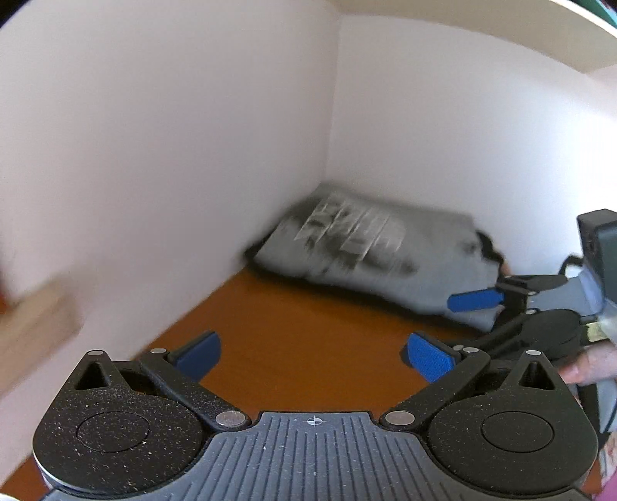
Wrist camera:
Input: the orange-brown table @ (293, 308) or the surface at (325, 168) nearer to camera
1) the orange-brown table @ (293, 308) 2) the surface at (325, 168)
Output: 1
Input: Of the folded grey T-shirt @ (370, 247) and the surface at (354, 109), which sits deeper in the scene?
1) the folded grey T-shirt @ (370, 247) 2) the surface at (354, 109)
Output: 2
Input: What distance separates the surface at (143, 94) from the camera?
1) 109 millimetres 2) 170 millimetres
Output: 2
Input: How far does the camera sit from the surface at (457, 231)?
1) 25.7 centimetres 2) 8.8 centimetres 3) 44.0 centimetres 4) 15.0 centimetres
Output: 3
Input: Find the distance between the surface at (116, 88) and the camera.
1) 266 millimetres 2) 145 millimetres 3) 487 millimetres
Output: 2
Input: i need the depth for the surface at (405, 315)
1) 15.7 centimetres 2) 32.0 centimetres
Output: 2
